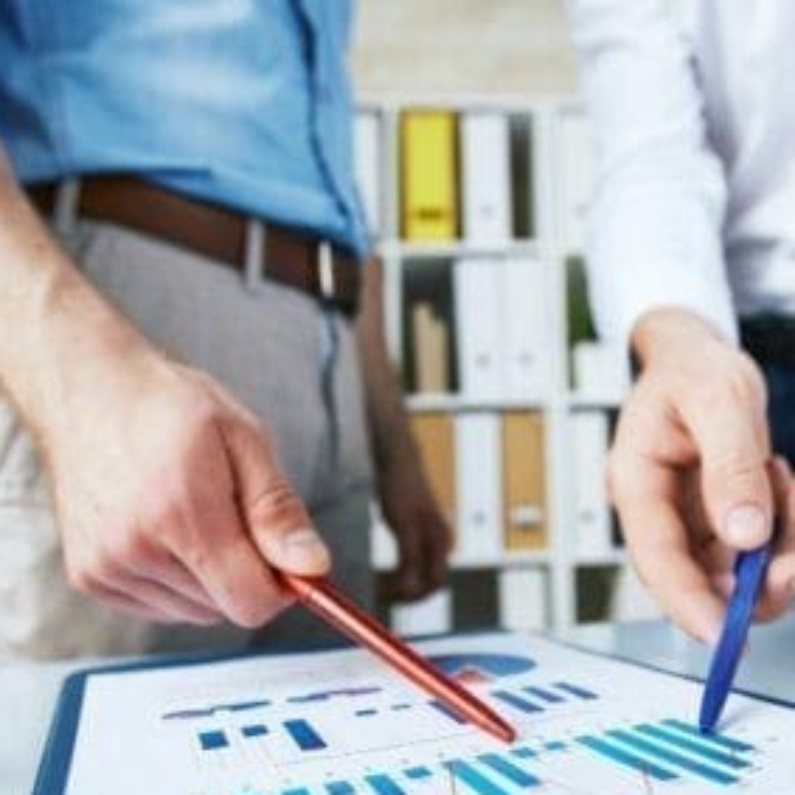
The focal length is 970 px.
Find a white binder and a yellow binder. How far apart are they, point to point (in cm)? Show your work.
White binder: at (478, 487), depth ≈ 209.4 cm
Yellow binder: at (523, 481), depth ≈ 211.5 cm
Gap across the image ≈ 9.8 cm
Depth gap = 211.5 − 209.4 = 2.1 cm
Straight-line distance = √(gap across the image² + depth gap²) = √(9.8² + 2.1²) = 10.0 cm
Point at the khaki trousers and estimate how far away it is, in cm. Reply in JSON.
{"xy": [12, 476], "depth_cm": 92.5}
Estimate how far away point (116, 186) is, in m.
0.97
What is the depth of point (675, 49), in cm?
113.4
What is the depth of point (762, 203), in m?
1.15
